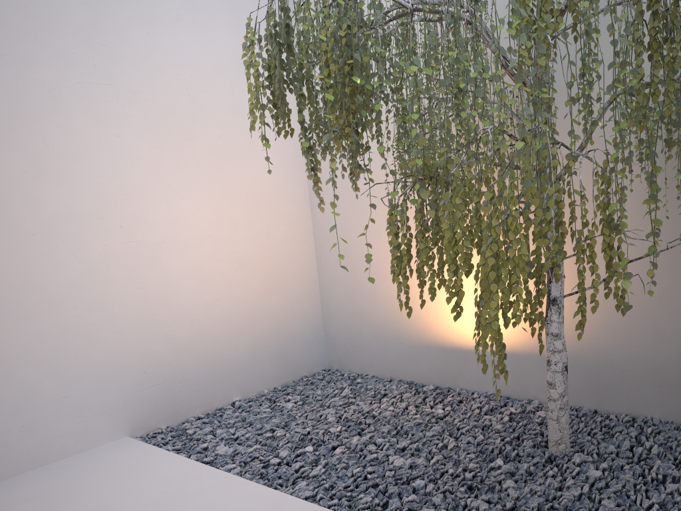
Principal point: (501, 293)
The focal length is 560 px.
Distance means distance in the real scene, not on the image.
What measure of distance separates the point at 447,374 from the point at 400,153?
1.80 m

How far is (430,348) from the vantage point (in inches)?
152

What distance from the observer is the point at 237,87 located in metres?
3.76

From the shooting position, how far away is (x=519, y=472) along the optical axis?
2.56 meters

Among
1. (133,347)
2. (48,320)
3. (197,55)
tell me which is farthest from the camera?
(197,55)

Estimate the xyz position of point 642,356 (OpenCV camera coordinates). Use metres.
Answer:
(0.79, 0.34, 3.02)

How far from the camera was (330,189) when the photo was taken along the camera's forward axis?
13.6 ft

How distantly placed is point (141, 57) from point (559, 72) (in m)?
2.44

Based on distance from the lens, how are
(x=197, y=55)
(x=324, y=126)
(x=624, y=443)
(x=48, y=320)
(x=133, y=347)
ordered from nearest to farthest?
(x=324, y=126) → (x=624, y=443) → (x=48, y=320) → (x=133, y=347) → (x=197, y=55)

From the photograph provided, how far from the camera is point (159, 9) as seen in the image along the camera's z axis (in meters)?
3.33

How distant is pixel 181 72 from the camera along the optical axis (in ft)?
11.3

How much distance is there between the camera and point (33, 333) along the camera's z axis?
290cm

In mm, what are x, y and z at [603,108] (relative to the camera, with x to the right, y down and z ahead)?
(383, -692, 2098)

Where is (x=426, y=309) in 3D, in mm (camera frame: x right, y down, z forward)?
(-485, 107, 3816)

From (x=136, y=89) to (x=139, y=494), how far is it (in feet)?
7.45

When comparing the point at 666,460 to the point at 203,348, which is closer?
the point at 666,460

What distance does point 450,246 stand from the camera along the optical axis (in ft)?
5.15

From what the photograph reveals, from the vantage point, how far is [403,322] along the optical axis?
13.0 feet

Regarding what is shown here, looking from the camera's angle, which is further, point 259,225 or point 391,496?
point 259,225

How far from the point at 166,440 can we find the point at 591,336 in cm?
253

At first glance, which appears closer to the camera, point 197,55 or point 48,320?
point 48,320

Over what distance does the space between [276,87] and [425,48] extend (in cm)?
53

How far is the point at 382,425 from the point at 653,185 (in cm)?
209
